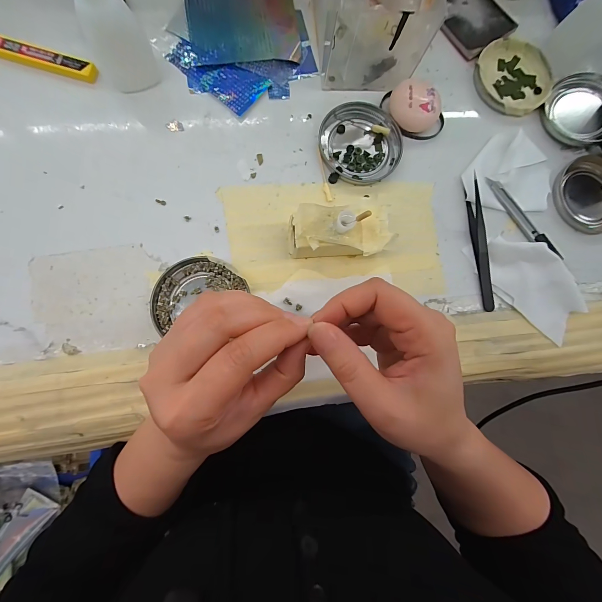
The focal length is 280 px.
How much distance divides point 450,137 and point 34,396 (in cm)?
43.0

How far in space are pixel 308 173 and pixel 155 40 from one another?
0.624 feet

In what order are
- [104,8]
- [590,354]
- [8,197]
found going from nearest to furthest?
[104,8] < [8,197] < [590,354]

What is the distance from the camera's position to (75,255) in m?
0.243

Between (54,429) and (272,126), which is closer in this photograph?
(54,429)

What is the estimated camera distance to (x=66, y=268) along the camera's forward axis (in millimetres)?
240

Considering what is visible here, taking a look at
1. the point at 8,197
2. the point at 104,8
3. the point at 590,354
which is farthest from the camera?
the point at 590,354

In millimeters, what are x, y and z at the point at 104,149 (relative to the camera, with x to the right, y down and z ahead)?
(-176, -136, 255)

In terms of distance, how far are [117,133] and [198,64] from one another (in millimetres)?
99

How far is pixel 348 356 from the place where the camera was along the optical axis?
0.481ft

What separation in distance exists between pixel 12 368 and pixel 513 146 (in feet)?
1.598

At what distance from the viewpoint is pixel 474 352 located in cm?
26.3

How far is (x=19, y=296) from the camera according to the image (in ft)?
0.769

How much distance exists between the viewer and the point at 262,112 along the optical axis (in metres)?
0.271

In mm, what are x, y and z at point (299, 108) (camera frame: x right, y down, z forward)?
(-1, -187, 275)

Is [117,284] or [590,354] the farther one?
[590,354]

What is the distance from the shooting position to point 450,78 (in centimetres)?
29.6

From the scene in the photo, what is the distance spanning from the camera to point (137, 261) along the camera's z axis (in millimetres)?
245

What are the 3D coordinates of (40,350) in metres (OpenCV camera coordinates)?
(-0.210, 0.040, 0.229)

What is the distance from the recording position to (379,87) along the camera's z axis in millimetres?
286

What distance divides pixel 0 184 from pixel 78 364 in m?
0.162

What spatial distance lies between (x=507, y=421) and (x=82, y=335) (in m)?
1.568

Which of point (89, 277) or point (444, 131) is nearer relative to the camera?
point (89, 277)
